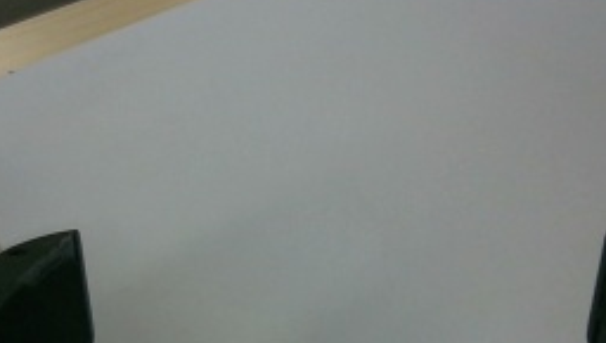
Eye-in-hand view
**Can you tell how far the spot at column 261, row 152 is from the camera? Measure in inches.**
11.8 in

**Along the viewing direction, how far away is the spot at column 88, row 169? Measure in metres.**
0.293 m

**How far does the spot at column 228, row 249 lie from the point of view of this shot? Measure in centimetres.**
25.5 cm

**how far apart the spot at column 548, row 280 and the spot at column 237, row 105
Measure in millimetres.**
204 mm

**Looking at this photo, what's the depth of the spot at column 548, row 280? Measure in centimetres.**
24.2 cm

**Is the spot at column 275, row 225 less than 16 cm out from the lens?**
no

